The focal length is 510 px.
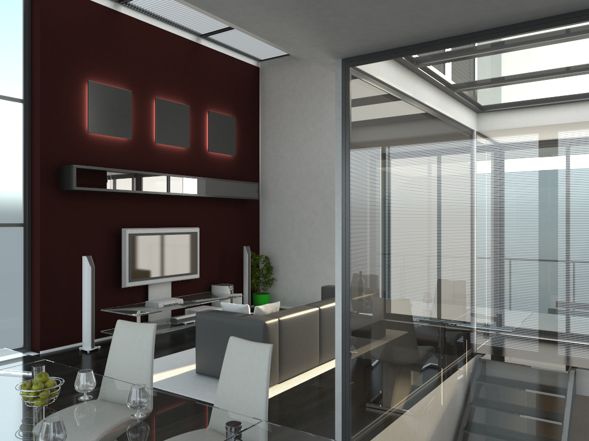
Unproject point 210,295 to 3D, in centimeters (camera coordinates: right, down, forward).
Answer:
(-132, 118, 800)

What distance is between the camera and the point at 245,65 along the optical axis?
9.29 meters

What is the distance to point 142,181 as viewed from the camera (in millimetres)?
7024

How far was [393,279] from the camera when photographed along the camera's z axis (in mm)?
3246

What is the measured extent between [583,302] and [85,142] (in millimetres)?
5974

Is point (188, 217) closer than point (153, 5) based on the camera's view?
No

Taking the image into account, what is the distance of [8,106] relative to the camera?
6.04m

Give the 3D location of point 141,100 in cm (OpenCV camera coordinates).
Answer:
(-221, -174, 737)

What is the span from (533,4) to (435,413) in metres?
2.35

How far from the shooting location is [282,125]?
30.6 feet

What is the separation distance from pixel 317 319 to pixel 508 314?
113 inches

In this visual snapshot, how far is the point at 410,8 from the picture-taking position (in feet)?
8.62

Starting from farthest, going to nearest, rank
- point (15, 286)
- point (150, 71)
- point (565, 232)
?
point (150, 71), point (15, 286), point (565, 232)

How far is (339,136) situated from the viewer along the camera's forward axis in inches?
136

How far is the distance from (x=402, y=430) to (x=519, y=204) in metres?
1.57

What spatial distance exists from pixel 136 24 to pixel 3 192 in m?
3.02

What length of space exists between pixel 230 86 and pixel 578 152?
7100mm

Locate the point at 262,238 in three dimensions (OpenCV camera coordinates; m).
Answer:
(-0.61, 0.34, 9.60)

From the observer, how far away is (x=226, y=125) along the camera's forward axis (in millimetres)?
8796

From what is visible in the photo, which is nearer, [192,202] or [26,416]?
[26,416]

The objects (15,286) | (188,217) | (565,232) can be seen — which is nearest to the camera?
(565,232)

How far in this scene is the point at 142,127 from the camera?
291 inches

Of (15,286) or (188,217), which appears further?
(188,217)
